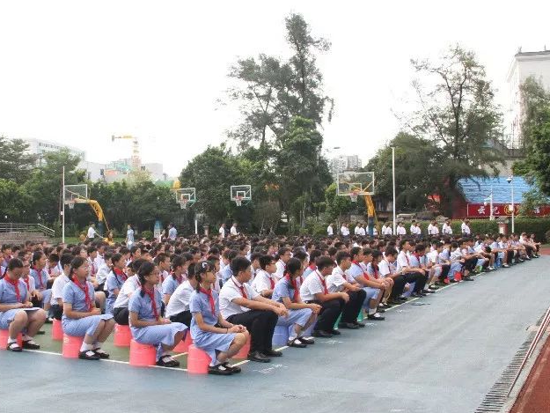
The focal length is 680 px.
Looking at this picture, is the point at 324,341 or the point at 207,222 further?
the point at 207,222

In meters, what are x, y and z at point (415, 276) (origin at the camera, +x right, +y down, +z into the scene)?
(3.04, 1.51, 15.07)

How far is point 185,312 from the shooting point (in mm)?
8642

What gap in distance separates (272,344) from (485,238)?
17.2 metres

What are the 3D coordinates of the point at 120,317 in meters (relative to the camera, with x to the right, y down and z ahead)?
(-1.99, 1.43, 8.69)

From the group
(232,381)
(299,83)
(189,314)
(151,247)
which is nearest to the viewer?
(232,381)

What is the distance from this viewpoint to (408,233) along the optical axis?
34.1 meters

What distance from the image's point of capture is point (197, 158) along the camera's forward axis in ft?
159

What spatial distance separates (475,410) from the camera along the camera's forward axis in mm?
6144

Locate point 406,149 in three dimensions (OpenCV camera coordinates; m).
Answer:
(8.69, -3.80, 46.37)

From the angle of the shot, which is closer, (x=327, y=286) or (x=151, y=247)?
(x=327, y=286)

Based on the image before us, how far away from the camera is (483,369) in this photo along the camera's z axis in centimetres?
799

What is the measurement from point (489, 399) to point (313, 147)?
4070 cm

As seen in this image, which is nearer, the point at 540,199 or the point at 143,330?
the point at 143,330

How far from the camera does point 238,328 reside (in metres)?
7.73

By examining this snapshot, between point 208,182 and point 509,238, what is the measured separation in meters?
25.1

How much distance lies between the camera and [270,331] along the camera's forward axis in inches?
333

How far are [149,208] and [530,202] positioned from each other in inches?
1021

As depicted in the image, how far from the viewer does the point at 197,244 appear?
59.7ft

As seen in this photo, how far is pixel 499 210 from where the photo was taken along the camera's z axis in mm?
48931

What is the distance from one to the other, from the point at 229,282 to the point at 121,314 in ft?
4.86

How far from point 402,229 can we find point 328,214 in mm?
13210

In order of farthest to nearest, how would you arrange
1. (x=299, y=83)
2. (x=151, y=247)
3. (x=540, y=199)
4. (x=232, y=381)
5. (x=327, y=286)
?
1. (x=299, y=83)
2. (x=540, y=199)
3. (x=151, y=247)
4. (x=327, y=286)
5. (x=232, y=381)
